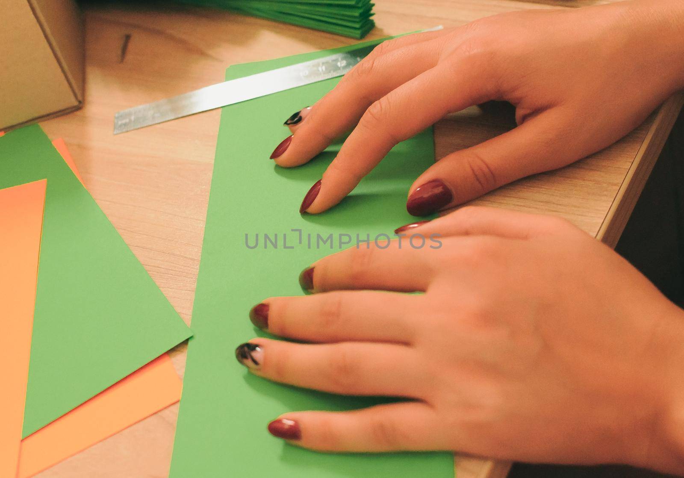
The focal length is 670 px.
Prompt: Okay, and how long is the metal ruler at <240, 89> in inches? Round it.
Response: around 6 in

